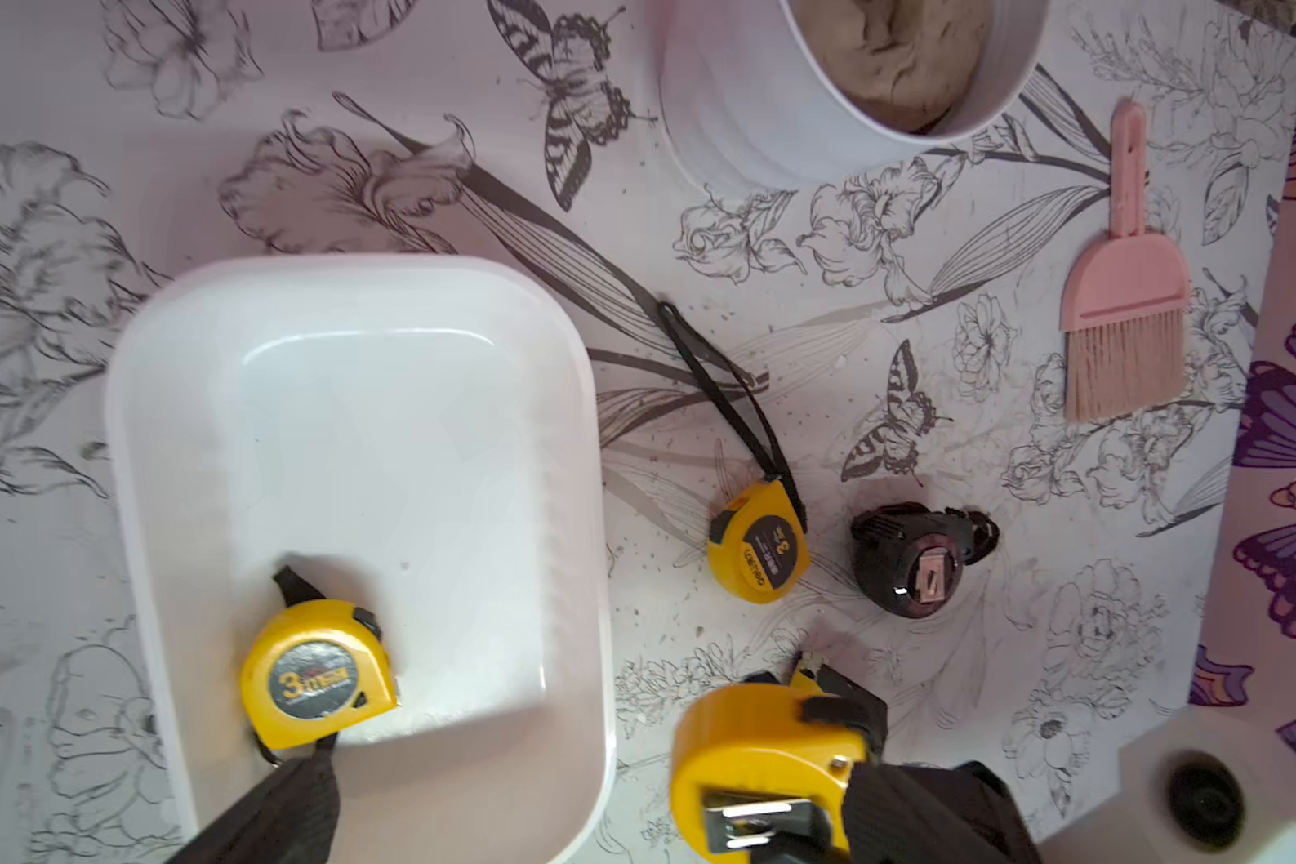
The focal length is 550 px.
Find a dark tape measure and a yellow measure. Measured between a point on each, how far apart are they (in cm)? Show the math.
Dark tape measure: pixel (915, 545), depth ≈ 31.8 cm
Yellow measure: pixel (317, 682), depth ≈ 23.5 cm
Difference in the image plane ≈ 30.8 cm
Depth difference = 31.8 − 23.5 = 8.3 cm
Distance = √(difference in the image plane² + depth difference²) = √(30.8² + 8.3²) = 31.9 cm
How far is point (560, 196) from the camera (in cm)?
26.4
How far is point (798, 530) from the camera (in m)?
0.30
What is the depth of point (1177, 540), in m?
0.44
